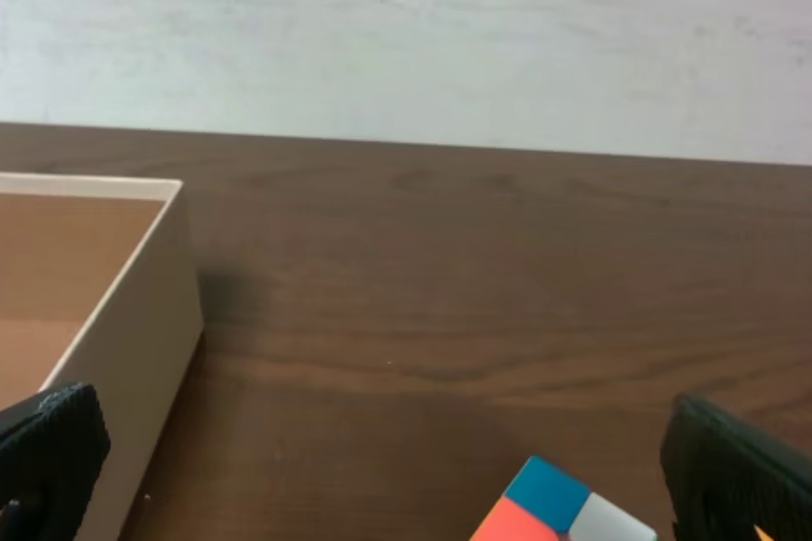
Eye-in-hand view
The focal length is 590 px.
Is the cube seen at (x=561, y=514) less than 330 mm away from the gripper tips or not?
Yes
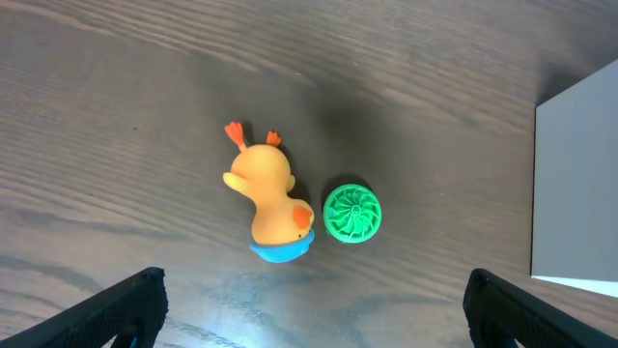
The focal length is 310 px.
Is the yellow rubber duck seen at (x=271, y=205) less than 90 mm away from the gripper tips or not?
No
